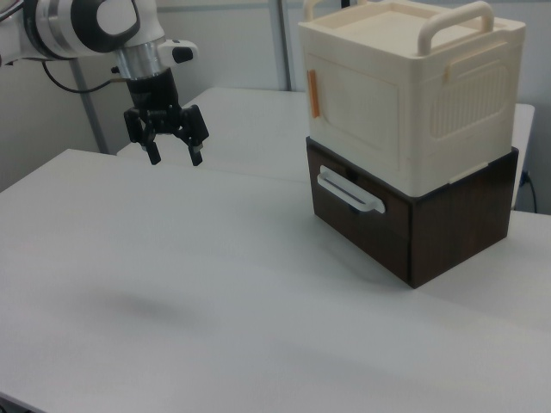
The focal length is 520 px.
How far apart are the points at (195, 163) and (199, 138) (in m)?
0.05
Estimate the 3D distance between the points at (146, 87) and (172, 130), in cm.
8.4
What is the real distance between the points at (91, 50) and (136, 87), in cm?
12.1
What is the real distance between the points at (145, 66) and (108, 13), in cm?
11.2
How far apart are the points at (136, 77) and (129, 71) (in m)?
0.02
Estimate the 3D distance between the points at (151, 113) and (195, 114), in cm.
7.9
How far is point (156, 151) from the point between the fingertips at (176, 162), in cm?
4.8
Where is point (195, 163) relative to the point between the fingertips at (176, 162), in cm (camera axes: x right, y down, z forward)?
3.9, 0.6, -3.2
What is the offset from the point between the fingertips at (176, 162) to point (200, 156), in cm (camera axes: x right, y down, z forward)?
4.6, -0.8, -3.0
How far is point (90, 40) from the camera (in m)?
0.71
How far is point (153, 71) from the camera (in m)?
0.82
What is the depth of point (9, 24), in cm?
72.3
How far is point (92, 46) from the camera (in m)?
0.71
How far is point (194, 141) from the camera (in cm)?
88.4
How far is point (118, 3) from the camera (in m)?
0.72
